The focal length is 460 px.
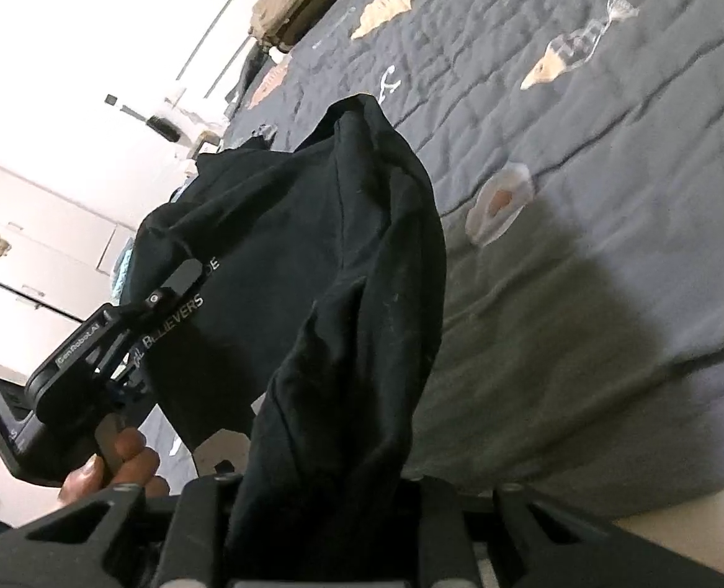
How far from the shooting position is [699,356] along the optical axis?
0.560 ft

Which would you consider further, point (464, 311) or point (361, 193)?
point (464, 311)

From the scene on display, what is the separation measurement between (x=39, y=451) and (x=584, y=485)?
30.3 centimetres

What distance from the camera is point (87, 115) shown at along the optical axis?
2.011m

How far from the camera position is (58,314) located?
2037 millimetres

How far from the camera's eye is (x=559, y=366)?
22.8cm

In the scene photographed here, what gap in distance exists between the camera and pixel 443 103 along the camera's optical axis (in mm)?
452

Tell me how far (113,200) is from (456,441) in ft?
9.073

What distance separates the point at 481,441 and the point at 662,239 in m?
0.152

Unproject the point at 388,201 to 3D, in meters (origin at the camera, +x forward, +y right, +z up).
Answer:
(0.131, 0.008, 0.026)

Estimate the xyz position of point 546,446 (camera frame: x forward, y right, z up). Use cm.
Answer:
(21.7, 9.7, -7.6)

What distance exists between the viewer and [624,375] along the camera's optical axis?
197 mm

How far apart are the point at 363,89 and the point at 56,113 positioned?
7.135 feet

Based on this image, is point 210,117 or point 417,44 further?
point 210,117

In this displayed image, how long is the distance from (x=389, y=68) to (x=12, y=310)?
2215mm

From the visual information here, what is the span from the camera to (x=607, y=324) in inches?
8.41

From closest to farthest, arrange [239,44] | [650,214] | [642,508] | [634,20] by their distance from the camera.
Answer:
[642,508], [650,214], [634,20], [239,44]

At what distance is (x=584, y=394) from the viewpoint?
210 mm

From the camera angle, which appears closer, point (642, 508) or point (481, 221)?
point (642, 508)

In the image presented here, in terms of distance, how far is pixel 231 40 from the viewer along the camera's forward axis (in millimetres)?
1714

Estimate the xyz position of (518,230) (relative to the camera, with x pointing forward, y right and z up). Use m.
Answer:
(0.290, 0.103, 0.043)

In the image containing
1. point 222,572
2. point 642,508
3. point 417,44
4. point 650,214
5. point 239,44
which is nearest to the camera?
point 222,572

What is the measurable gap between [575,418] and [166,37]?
215.4cm
